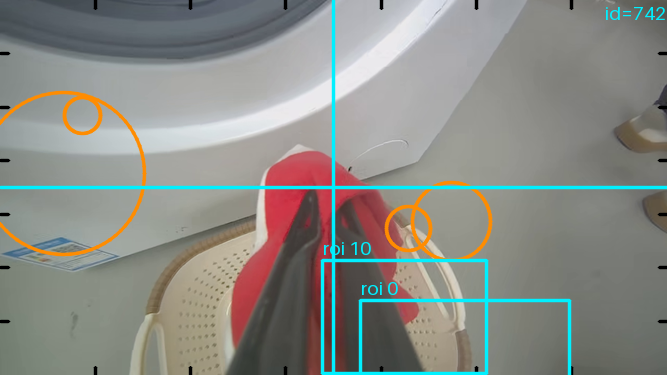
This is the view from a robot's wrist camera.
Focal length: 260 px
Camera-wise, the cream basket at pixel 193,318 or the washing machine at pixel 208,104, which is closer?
The washing machine

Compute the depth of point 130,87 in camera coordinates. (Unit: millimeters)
199 mm

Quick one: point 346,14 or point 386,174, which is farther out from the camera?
Point 386,174

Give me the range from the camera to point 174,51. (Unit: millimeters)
188 mm

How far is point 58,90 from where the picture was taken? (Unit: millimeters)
179 mm

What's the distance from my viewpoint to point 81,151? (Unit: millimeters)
209 mm

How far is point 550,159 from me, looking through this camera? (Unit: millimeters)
580 mm

